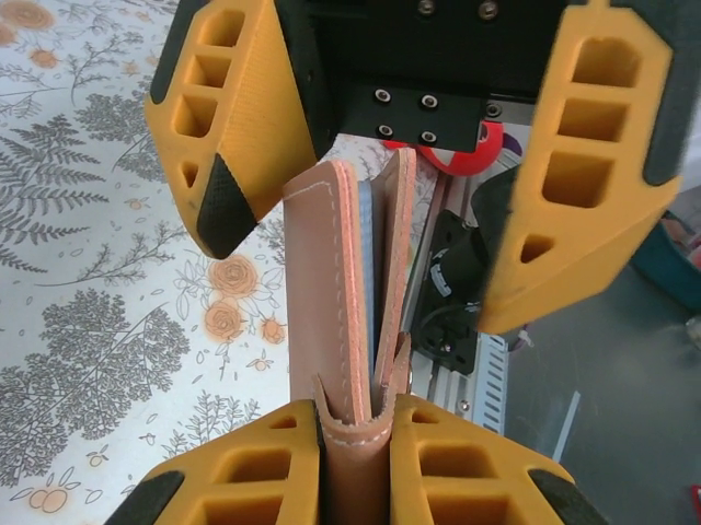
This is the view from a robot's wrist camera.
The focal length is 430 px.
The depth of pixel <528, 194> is 3.1 inches.
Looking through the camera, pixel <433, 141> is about 6.0 inches away.
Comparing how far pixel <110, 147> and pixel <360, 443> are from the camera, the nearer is pixel <360, 443>.
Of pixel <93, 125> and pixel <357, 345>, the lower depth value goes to pixel <357, 345>.
